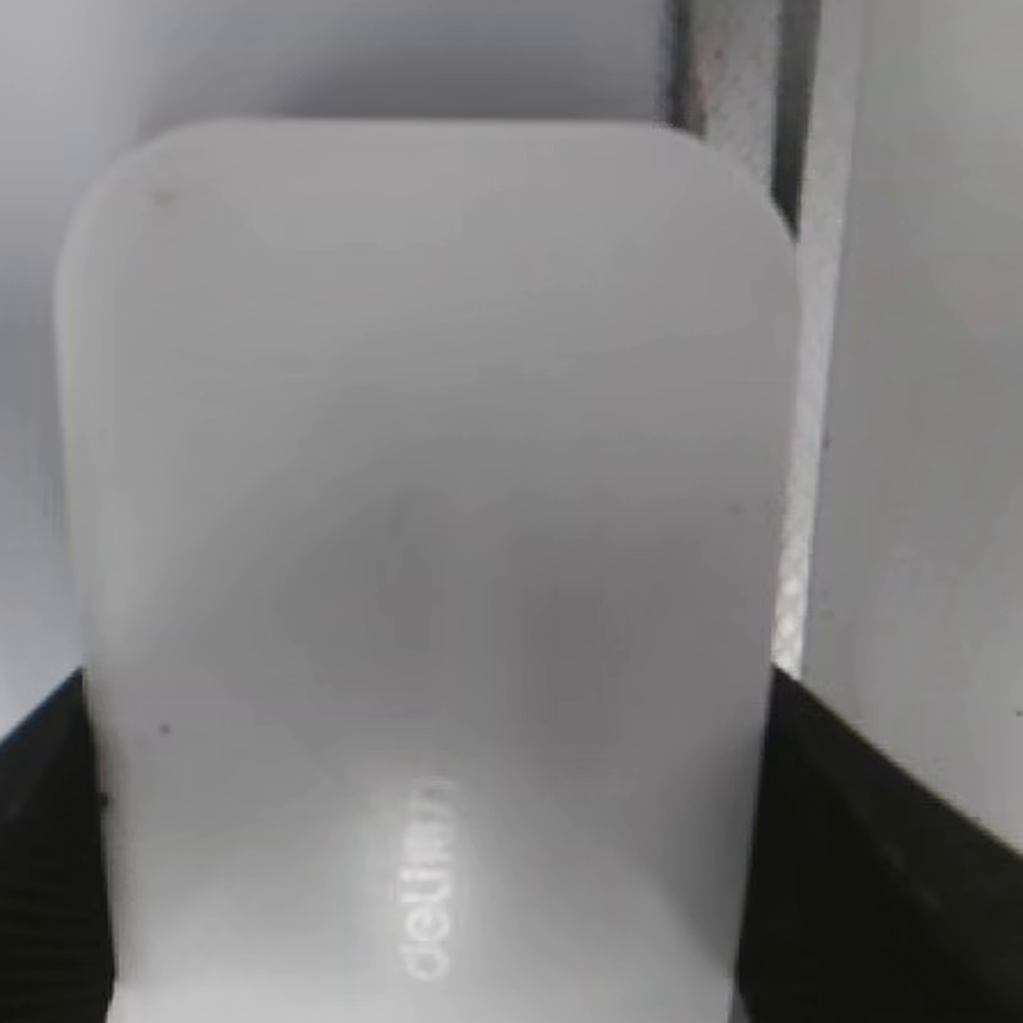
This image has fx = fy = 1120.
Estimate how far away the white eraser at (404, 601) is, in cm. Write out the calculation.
True span ≈ 5.9 cm
Opposite edges: (83, 601), (772, 601)
Span in pixels = 772 − 83 = 689 px
Depth = focal length × true span ÷ span in pixels = 1120 × 5.9 ÷ 689 = 9.6 cm
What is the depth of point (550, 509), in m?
0.093
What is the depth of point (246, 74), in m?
0.119
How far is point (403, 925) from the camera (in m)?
0.106
